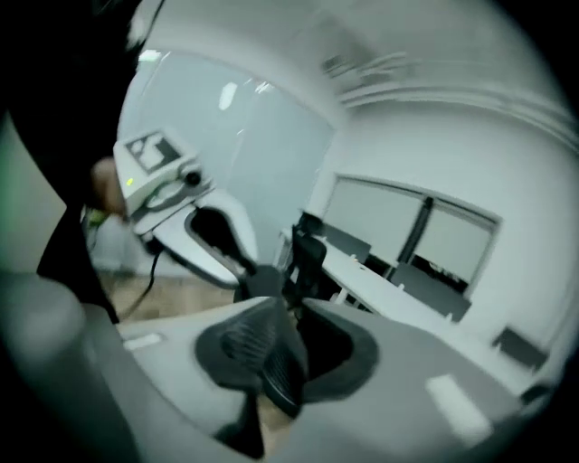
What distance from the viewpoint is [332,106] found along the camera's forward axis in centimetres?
157.8

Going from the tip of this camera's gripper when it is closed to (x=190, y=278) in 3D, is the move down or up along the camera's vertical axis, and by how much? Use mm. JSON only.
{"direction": "down", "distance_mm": 593}

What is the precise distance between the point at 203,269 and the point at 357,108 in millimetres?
2837

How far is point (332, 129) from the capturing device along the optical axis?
174.0cm

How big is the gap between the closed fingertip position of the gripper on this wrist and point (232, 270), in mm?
54

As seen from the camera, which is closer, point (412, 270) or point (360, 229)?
point (412, 270)

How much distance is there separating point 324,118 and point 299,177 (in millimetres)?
964

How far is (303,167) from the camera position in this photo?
1793 mm

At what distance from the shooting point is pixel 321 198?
2149mm

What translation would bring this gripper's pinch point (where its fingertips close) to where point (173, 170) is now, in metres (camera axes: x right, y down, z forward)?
(-0.126, -0.120, 0.014)

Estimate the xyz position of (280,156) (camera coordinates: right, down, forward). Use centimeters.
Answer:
(-11.2, -90.5, 159.2)

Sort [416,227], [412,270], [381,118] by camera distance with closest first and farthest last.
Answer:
[412,270], [416,227], [381,118]

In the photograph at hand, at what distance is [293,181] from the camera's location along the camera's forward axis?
5.930 ft

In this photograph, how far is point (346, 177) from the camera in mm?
2006

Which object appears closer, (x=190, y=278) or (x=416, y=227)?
(x=416, y=227)

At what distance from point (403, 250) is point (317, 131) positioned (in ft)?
6.190

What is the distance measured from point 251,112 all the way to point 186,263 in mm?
1763

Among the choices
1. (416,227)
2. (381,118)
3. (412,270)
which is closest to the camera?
(412,270)

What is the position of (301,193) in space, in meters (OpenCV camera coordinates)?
(0.173, -0.521, 1.937)

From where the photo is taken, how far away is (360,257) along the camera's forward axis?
1.513 m

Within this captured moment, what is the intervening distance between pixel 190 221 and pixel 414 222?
1800 millimetres

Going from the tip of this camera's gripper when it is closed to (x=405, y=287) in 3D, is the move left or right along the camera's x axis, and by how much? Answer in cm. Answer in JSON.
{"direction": "right", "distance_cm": 114.1}

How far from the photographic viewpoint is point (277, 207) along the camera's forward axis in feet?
6.041

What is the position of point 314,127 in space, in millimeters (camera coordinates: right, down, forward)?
(340, -1398, 1617)

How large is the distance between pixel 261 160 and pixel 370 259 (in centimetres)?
182.1

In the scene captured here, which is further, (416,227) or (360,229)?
(360,229)

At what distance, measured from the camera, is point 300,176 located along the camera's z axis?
72.08 inches
